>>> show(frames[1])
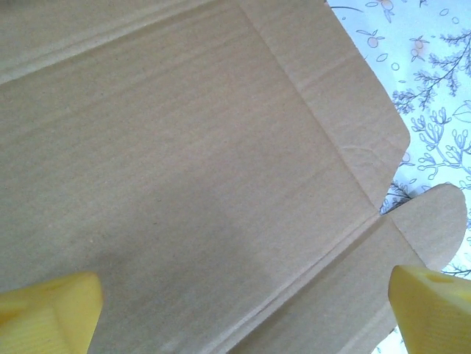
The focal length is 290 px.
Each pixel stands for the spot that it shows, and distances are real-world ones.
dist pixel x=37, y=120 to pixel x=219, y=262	10.9 centimeters
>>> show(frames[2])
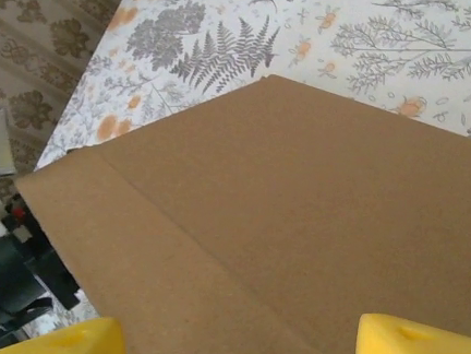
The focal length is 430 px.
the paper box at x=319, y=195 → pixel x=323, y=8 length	27.7 centimeters
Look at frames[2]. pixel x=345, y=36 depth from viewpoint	38.5 centimeters
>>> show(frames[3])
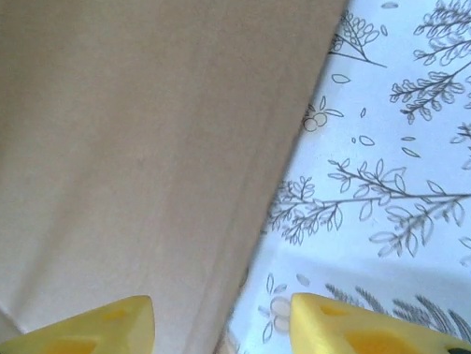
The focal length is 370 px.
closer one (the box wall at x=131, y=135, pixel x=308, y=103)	pixel x=308, y=103
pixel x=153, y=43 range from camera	16.6 centimeters
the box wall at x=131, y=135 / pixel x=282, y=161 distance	7.7 centimeters
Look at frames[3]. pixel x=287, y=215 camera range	13.9 centimeters
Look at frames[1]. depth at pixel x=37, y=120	13.3 centimeters
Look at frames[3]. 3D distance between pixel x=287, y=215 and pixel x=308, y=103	4.2 centimeters
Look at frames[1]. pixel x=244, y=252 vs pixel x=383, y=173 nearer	pixel x=244, y=252
